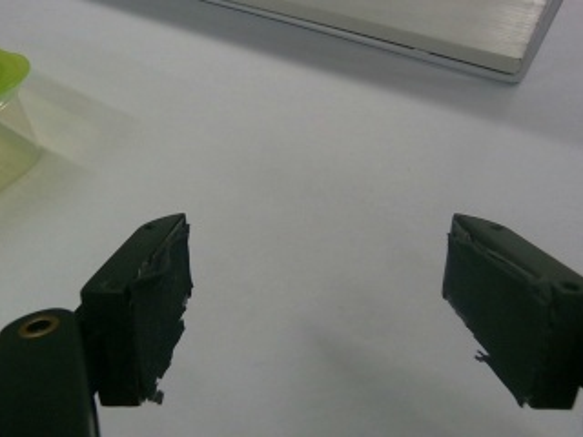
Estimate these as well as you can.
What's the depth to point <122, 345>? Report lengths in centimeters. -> 6.8 centimeters
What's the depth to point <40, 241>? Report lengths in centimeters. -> 18.0 centimeters
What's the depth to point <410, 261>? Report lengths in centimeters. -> 16.7 centimeters
